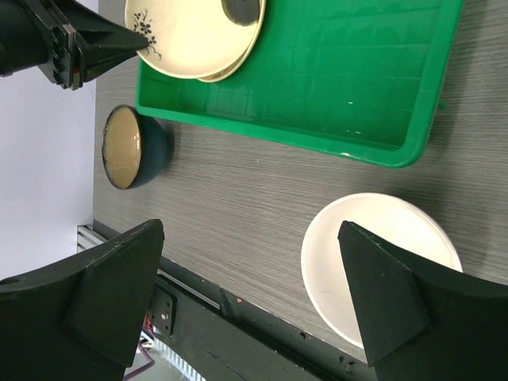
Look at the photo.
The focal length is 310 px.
Would the gripper be moving toward the plate at pixel column 194, row 39 if it traveled left?
Yes.
As pictured, are the gripper fingers to the right or the left of the white bowl at pixel column 390, row 217?
Left.
The white bowl at pixel column 390, row 217 is the goal; which way does the plate at pixel column 194, row 39 move relative to the camera: farther or closer?
Closer.
Going sideways, which direction moves the gripper away from the green plastic bin at pixel column 341, row 77: right or left?
Left.
Looking at the frame, which way is the white bowl at pixel column 390, row 217 from the green plastic bin at pixel column 341, row 77, up or down?
Down.
Which way, up or down in the image, would the white bowl at pixel column 390, row 217 have to slide to end up at the plate at pixel column 194, row 39?
Up.
